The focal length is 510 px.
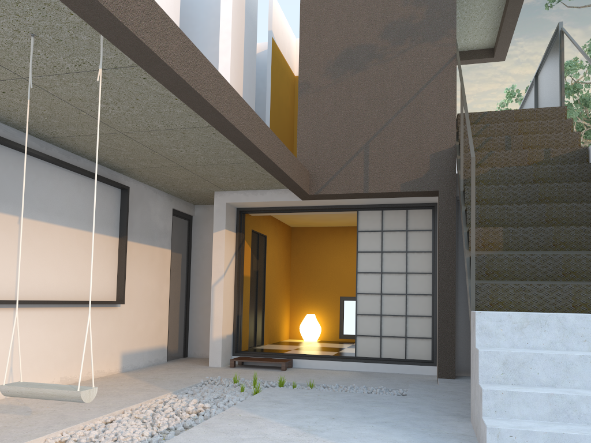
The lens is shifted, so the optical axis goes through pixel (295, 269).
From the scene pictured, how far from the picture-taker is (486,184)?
463 centimetres

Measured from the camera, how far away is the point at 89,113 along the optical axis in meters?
3.77

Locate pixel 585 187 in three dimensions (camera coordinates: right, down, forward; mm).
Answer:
(2390, -675, 4199)

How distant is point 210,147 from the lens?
14.9 feet

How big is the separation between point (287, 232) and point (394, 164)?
384 cm

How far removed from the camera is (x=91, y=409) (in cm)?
376

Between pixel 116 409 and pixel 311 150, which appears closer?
pixel 116 409

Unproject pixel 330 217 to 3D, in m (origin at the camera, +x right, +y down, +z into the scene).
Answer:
(0.57, -0.84, 8.28)

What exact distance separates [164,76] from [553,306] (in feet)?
9.06

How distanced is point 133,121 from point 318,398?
2602mm

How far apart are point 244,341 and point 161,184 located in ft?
7.86

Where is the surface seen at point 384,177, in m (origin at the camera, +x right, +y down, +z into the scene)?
(0.98, -1.00, 5.58)

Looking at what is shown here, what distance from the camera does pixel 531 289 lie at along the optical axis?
333cm

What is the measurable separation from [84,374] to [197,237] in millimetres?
2830

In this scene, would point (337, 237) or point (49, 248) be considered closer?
point (49, 248)

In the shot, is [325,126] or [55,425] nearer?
[55,425]

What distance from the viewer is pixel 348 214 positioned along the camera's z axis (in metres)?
7.92

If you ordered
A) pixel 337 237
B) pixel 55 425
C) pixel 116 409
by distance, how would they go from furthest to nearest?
pixel 337 237 → pixel 116 409 → pixel 55 425

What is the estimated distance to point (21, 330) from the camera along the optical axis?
13.9ft

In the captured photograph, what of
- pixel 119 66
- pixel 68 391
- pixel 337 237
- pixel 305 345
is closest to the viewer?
pixel 68 391

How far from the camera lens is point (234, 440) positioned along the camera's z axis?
2793 mm

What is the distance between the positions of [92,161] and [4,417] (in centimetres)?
269

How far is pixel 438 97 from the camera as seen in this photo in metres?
5.49
